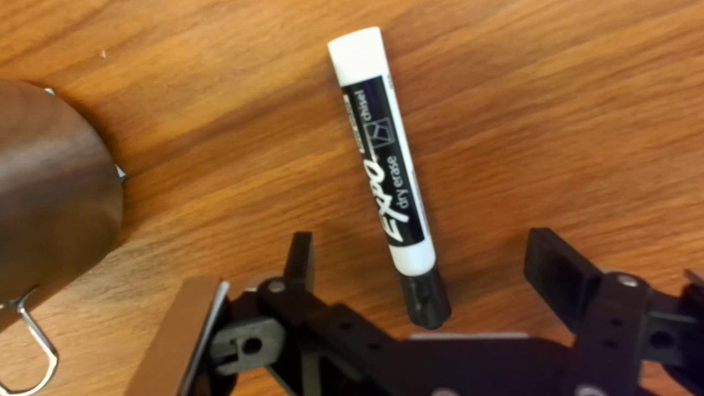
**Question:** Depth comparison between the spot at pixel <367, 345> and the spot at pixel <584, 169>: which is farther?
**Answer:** The spot at pixel <584, 169>.

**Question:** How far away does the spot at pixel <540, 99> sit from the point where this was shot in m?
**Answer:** Around 0.153 meters.

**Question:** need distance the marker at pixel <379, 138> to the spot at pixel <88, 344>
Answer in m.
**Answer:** Around 0.194 meters.

